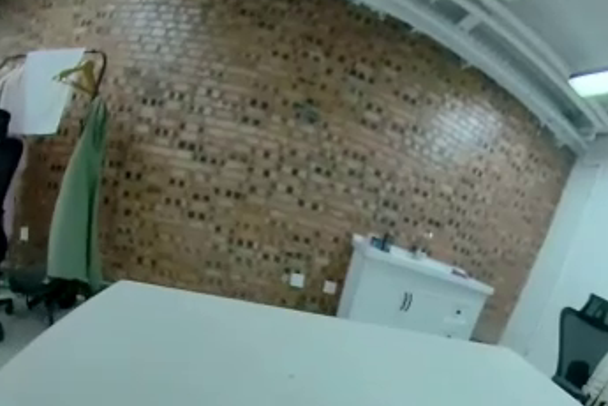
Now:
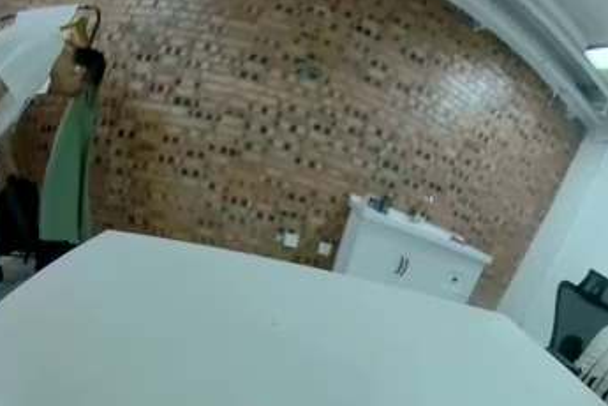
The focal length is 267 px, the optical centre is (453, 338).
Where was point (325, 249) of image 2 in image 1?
[330, 288]
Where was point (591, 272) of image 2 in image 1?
[592, 296]
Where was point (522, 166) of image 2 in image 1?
[516, 197]
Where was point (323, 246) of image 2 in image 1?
[328, 284]
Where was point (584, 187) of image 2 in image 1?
[578, 213]
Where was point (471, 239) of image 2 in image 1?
[472, 271]
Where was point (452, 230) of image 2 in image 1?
[453, 264]
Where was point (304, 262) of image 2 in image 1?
[309, 302]
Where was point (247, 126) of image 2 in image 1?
[250, 170]
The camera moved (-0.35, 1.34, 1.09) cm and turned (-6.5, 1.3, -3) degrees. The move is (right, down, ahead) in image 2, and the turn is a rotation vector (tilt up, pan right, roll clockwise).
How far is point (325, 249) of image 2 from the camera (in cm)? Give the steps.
Match in image 1: (330, 288)
Lens distortion: too large to triangulate
Depth by eye ≈ 176.6 cm
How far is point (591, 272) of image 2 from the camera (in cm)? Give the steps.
Match in image 1: (592, 296)
Lens distortion: too large to triangulate
Depth by eye ≈ 132.9 cm
